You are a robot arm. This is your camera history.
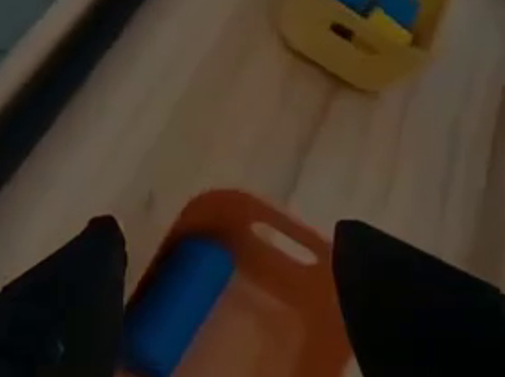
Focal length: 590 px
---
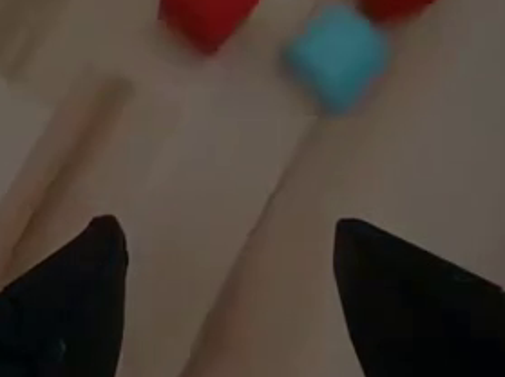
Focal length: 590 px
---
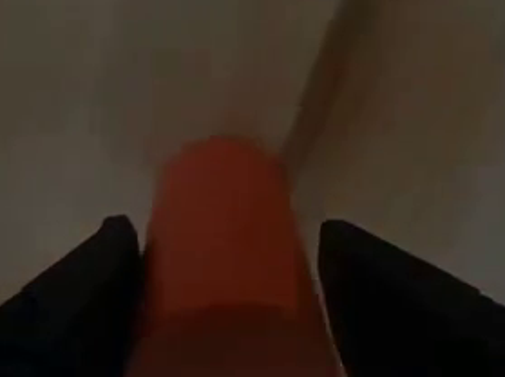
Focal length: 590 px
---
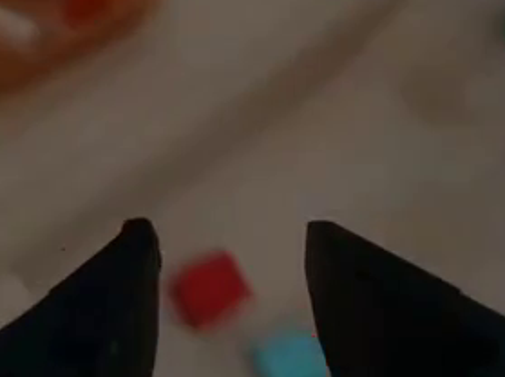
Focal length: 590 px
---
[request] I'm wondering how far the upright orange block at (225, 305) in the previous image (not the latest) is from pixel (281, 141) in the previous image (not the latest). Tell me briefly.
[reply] They're about 6.3 centimetres apart.
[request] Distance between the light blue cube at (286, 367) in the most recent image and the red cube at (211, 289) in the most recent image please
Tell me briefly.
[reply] 5.4 centimetres or so.
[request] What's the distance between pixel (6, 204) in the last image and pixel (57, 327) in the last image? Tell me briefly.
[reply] About 26.3 centimetres, straight-line.
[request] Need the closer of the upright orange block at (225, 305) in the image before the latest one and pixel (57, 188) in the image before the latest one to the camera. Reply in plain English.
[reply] Closer: the upright orange block at (225, 305) in the image before the latest one
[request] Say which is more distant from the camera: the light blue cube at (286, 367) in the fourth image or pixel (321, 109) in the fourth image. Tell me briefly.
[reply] It would be pixel (321, 109) in the fourth image.
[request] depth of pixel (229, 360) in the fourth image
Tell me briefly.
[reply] It's roughly 30.9 centimetres from the lens.
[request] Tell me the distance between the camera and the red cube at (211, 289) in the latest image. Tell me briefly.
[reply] Approximately 28.9 centimetres.
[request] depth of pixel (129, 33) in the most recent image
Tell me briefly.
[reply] Roughly 36.8 centimetres from the viewpoint.
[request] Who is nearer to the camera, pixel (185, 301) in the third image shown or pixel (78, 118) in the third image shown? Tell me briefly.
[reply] Pixel (185, 301) in the third image shown, it seems.
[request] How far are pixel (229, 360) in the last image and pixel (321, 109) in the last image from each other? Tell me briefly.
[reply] Close to 17.2 centimetres.
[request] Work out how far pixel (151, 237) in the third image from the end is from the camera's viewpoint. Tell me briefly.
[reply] About 23.3 centimetres.
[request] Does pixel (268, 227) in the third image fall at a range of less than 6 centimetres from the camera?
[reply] No.
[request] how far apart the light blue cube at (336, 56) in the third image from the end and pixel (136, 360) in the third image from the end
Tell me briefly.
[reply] About 14.4 centimetres, straight-line.
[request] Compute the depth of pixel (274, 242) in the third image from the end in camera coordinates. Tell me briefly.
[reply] Roughly 24.5 centimetres.
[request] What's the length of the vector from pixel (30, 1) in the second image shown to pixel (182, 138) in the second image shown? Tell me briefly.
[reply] Best guess: 8.6 centimetres.
